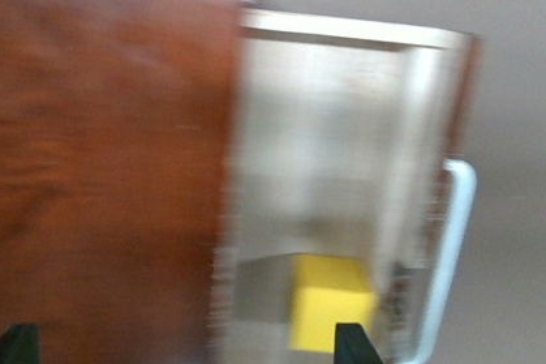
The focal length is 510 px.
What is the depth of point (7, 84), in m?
0.264
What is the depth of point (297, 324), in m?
0.345
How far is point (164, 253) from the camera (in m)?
0.287
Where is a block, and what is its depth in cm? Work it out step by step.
Location: (332, 309)
Edges: (328, 352), (336, 257)
Apparent size = sqrt((336 - 328)**2 + (352 - 257)**2) = 95 px
Physical size ~ 6.7 cm
Distance from the camera = focal length * physical size / apparent size = 510 * 6.7 / 95 = 36.0 cm
